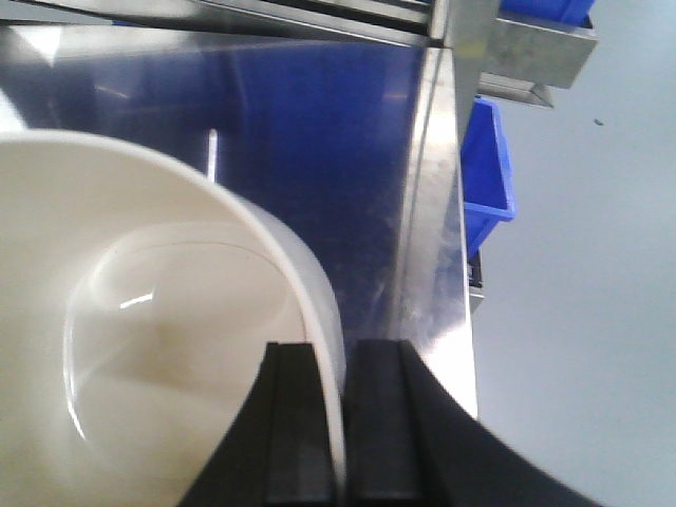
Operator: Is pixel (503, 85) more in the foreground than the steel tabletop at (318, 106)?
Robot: No
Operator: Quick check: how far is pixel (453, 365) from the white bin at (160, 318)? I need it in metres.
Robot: 0.213 m
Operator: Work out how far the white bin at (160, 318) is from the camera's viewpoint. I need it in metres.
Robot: That's 0.173 m.
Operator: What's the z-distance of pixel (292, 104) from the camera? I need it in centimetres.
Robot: That's 48.8 cm.
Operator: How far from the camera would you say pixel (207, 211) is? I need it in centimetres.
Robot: It's about 15.7 cm away.
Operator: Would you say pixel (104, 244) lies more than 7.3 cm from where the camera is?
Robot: Yes
